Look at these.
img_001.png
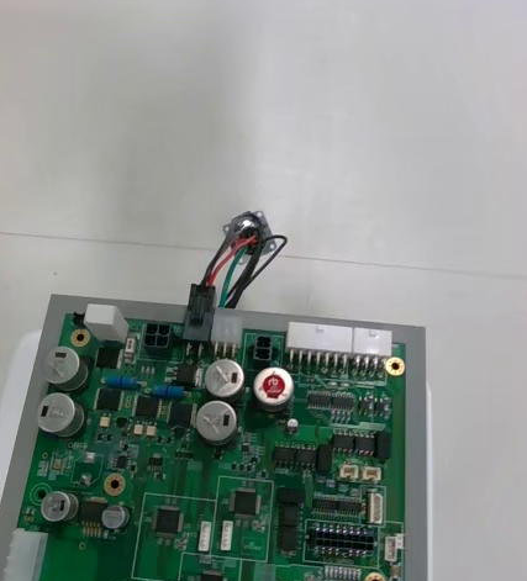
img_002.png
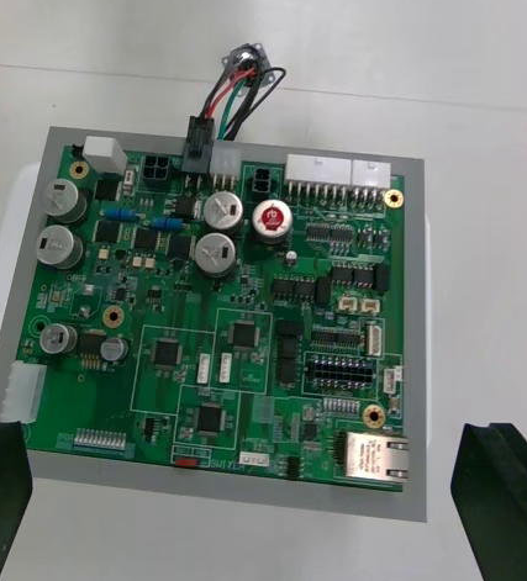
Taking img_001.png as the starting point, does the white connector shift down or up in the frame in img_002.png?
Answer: up
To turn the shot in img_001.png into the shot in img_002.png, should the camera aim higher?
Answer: no
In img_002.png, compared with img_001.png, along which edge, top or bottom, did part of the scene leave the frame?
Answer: top
